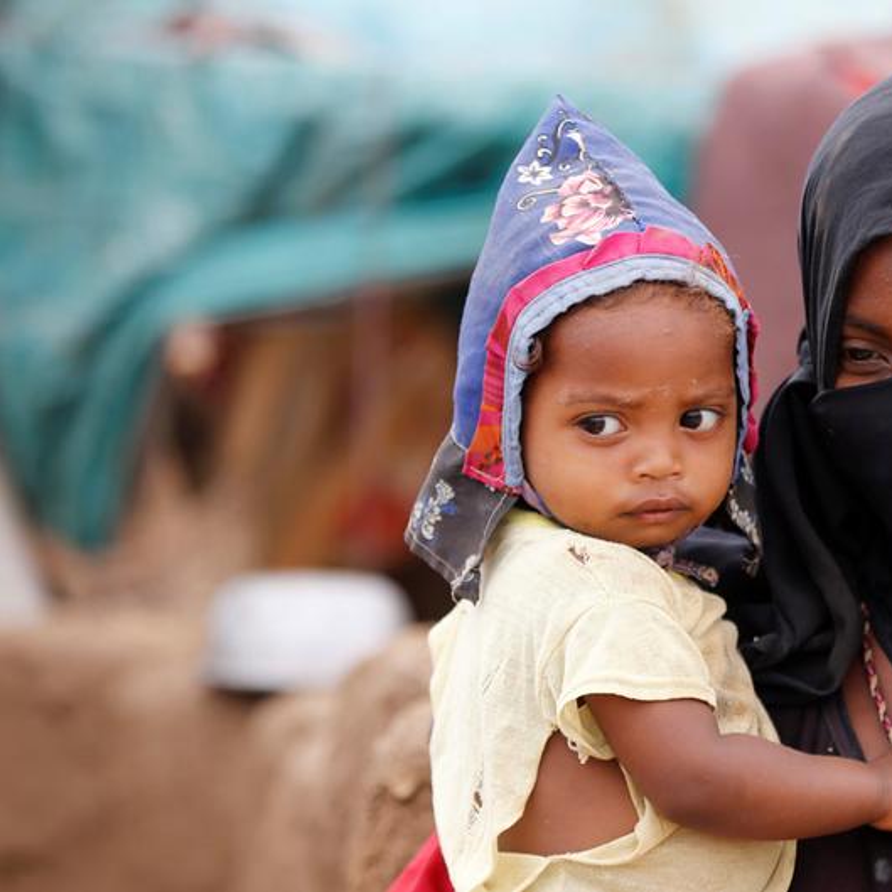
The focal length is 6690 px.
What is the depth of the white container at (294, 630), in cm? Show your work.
Edges: (206, 620), (412, 620)
Physical size ≈ 17.5 cm
Apparent size = 412 - 206 = 206 px
Distance from the camera = focal length × physical size / apparent size = 6690 × 17.5 / 206 = 568.3 cm
